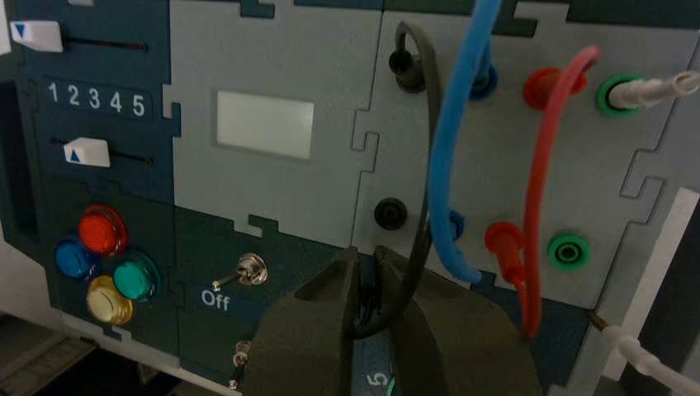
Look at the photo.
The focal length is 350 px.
(1) Figure out the depth difference between the empty black socket at pixel (390, 213) and the closer white plug at pixel (652, 90)
(Unit: millimetres)
Solution: The gap is 56 millimetres.
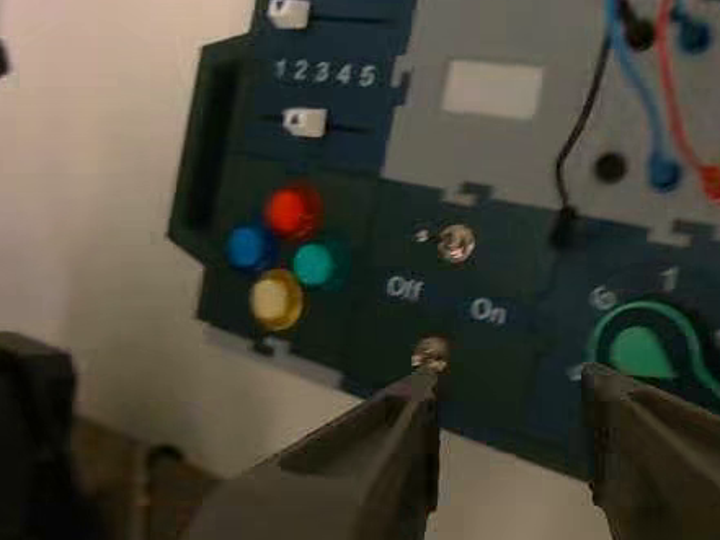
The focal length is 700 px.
(2) Figure out the depth difference between pixel (204, 299) and the closer pixel (554, 436)
(Unit: millimetres)
Solution: The gap is 126 millimetres.
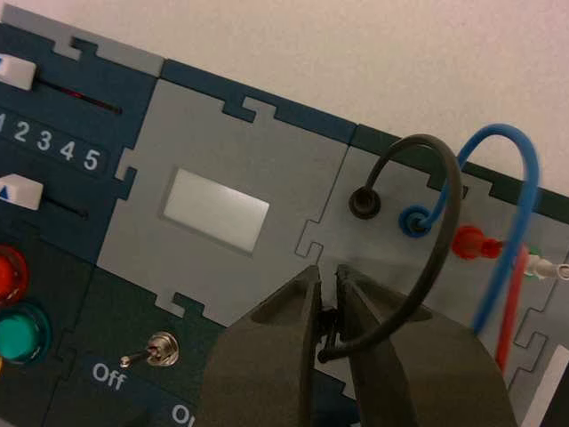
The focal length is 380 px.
(3) Figure out the depth difference between the black socket at pixel (364, 204) and the closer pixel (296, 386)
(Unit: millimetres)
Solution: The gap is 91 millimetres.
